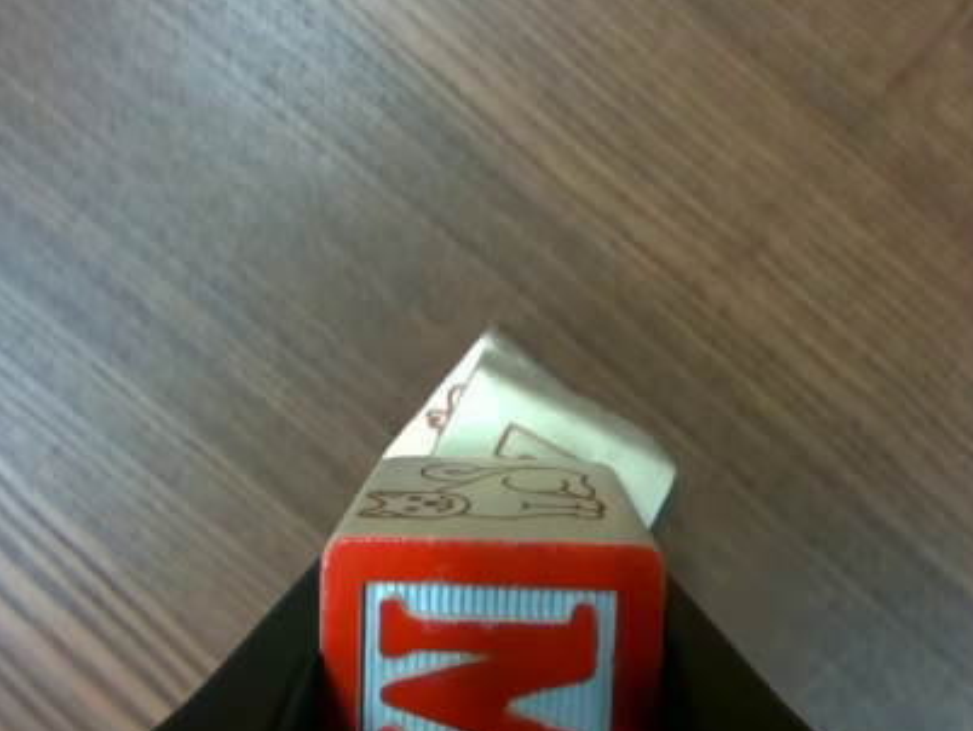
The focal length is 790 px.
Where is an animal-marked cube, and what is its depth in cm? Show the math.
Pixel: (490, 565)
Opposite edges: (323, 601), (661, 601)
Size in the image = 661 - 323 = 338 px
Actual size ≈ 3.1 cm
Depth = focal length * actual size / size in the image = 790 * 3.1 / 338 = 7.2 cm
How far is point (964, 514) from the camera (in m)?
0.164
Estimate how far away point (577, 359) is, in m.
0.165
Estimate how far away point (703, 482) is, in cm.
16.5
